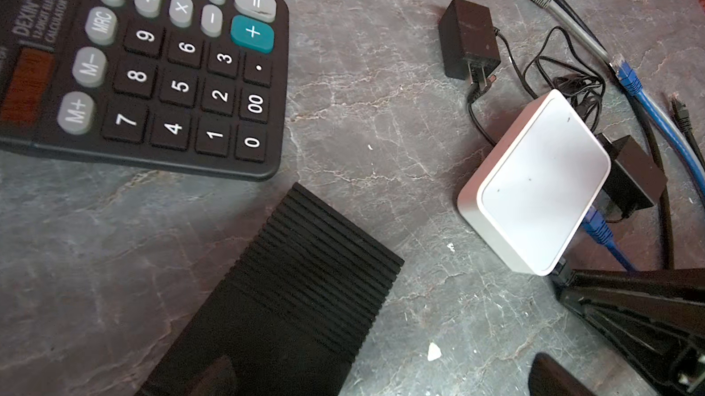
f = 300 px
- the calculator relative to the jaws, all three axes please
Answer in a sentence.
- To land the fingertips on the calculator, translate the gripper 4.6 in left, 3.3 in up and 3.7 in forward.
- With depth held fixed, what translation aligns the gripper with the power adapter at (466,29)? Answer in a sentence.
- In the plane at right angles to the fingers, the tool must move to align with the power adapter at (466,29) by 2.6 in right and 3.7 in up.
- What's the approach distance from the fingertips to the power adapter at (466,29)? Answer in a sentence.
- Moving straight along its axis, the tool tip reaches the level of the power adapter at (466,29) after 7.5 in.
